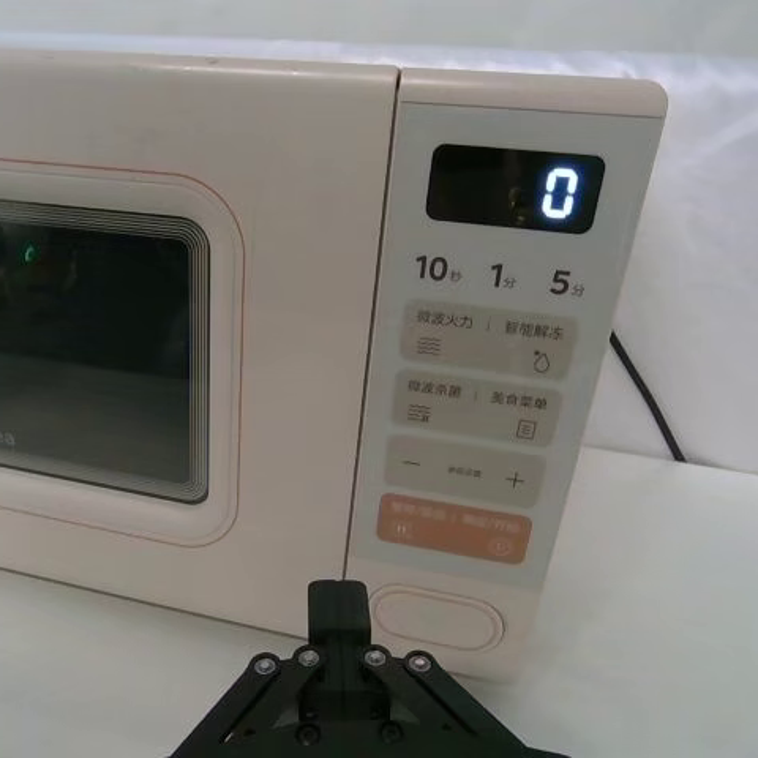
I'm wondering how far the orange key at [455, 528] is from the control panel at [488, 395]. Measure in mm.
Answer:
~58 mm.
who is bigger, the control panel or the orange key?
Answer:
The control panel.
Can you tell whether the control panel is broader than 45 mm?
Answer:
Yes.
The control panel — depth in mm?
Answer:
~225 mm.
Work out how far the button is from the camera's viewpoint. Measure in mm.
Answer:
~266 mm.
